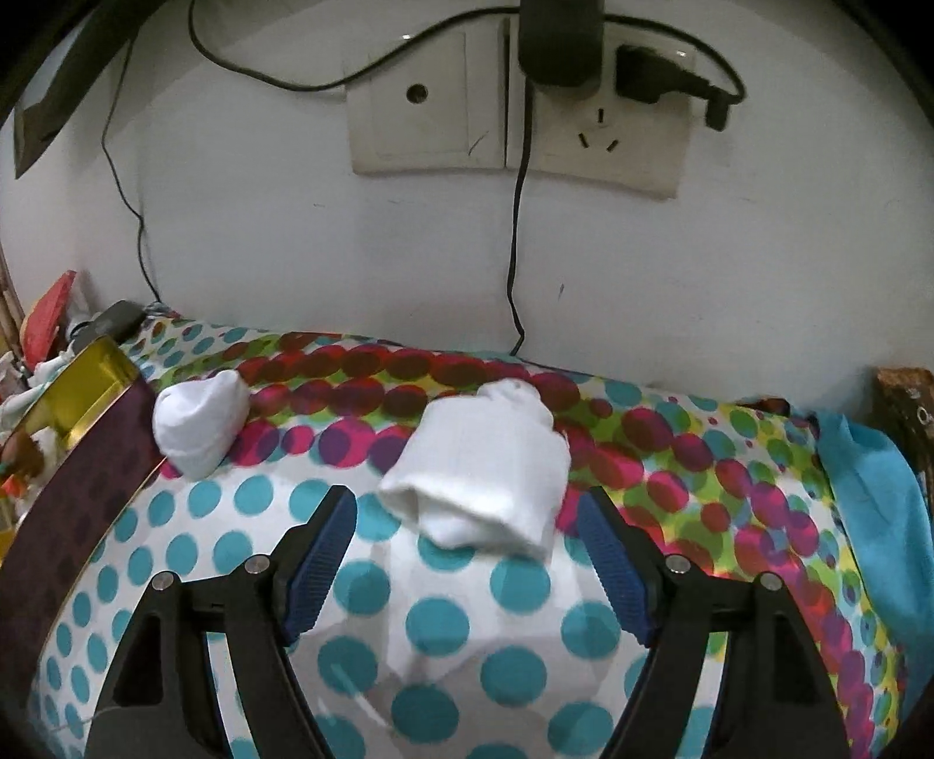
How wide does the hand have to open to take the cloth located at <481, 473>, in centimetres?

Roughly 6.4 centimetres.

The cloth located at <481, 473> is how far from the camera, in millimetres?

About 121 millimetres from the camera.

